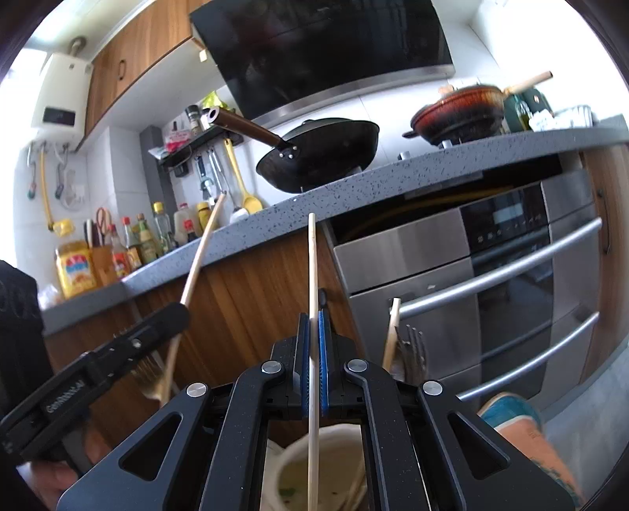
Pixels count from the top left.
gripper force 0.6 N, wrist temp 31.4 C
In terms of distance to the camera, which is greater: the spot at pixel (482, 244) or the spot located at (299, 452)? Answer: The spot at pixel (482, 244)
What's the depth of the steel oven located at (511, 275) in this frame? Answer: Around 265 millimeters
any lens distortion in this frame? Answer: yes, strong fisheye curvature
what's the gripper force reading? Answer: 0.6 N
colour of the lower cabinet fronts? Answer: wood brown
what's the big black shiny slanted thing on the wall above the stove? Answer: It looks like a range hood.
